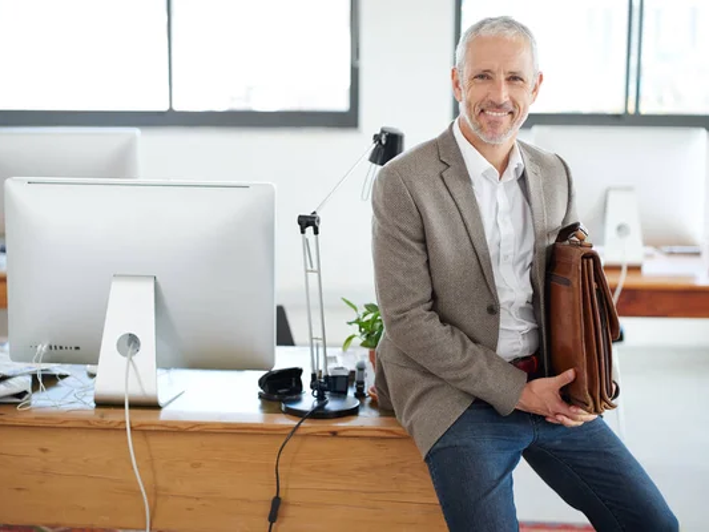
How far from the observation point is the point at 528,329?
1907mm

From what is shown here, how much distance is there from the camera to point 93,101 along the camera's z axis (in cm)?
508

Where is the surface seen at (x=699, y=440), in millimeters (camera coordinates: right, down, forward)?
(1295, 658, 3472)

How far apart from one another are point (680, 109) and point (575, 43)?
665 millimetres

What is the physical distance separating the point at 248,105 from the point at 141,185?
324 cm

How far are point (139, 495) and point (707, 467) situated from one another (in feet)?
6.94

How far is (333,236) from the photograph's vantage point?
4898mm

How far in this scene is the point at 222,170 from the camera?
4.88 meters

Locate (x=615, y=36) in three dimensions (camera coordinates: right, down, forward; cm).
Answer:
(138, -122, 490)

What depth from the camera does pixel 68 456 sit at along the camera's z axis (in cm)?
191

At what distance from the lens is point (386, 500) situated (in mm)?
1874

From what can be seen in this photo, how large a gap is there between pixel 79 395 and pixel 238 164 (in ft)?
9.77

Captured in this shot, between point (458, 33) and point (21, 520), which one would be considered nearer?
point (21, 520)

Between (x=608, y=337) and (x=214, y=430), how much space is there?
0.80 m

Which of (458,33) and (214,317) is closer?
(214,317)

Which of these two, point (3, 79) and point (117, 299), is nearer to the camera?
point (117, 299)

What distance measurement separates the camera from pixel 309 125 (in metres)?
4.89

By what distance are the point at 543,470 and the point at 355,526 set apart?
40 centimetres

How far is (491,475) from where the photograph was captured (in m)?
1.70

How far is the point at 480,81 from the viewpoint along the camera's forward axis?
1.87 m

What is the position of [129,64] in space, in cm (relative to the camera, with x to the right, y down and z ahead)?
(-123, -110, 506)
